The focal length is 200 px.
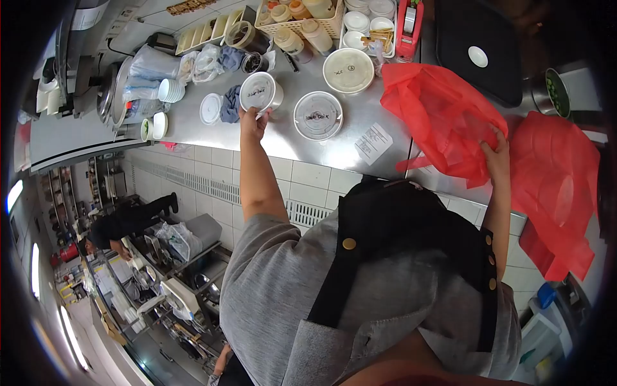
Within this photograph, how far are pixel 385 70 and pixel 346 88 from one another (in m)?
0.116

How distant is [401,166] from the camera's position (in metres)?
0.536

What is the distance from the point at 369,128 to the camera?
537 millimetres

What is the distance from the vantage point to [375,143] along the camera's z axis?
54.2 centimetres

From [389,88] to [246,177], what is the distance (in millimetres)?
400

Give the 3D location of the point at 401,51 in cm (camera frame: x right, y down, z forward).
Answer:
(24.7, -39.2, 40.1)

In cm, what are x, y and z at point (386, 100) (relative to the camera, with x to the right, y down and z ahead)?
(18.6, -23.5, 43.6)

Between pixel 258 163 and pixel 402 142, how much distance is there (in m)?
0.403

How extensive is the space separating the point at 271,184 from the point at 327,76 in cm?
32.3

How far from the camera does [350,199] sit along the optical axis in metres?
0.283

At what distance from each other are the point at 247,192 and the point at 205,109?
0.559 metres

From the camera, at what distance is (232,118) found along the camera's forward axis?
645mm

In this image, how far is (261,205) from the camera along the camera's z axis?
1.278 feet

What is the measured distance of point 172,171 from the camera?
6.910ft

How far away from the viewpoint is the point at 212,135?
2.462 ft

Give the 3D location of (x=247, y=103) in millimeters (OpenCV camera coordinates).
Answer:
(-206, -284, 554)

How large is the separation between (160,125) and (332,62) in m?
0.956

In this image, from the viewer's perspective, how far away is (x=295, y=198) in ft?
5.192
